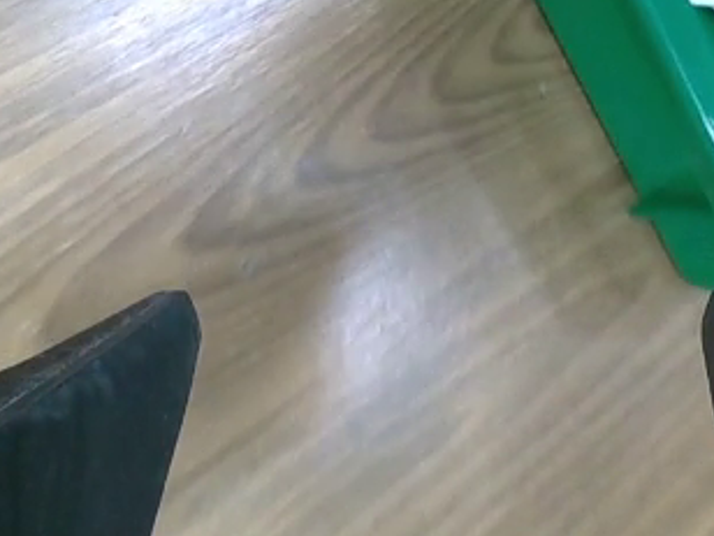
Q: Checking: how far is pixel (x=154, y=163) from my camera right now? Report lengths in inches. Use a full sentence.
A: The distance between the lens and pixel (x=154, y=163) is 8.2 in.
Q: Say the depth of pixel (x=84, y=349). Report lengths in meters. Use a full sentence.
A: From the viewpoint of this photo, pixel (x=84, y=349) is 0.123 m away.
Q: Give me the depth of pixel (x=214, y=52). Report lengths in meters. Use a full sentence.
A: The z-distance from the camera to pixel (x=214, y=52) is 0.211 m.
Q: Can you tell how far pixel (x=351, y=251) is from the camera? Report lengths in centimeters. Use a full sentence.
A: Along the camera's viewing axis, pixel (x=351, y=251) is 22.5 cm out.
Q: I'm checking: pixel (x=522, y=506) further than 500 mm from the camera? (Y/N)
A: N
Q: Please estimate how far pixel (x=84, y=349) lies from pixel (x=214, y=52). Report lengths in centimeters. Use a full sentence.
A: The distance separating pixel (x=84, y=349) and pixel (x=214, y=52) is roughly 10.7 cm.
